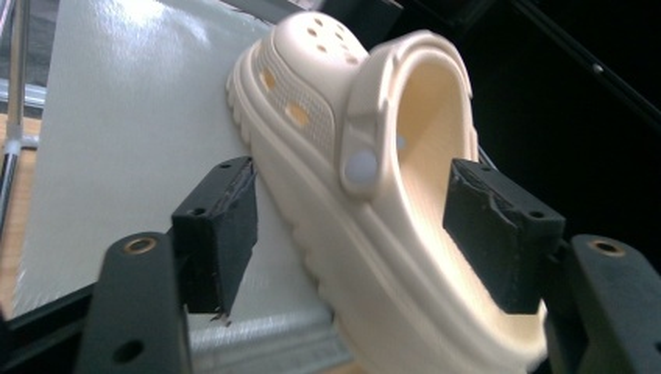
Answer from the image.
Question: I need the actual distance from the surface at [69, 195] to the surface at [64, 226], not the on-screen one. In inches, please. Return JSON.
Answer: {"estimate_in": 0.6}

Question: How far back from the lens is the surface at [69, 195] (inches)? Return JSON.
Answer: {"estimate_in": 5.2}

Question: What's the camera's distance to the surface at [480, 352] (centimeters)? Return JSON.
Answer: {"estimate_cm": 13.1}

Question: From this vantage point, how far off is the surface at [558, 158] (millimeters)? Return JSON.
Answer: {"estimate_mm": 476}

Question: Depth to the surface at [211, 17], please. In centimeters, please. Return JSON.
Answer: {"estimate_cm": 26.8}

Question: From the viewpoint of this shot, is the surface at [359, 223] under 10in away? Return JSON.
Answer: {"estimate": true}

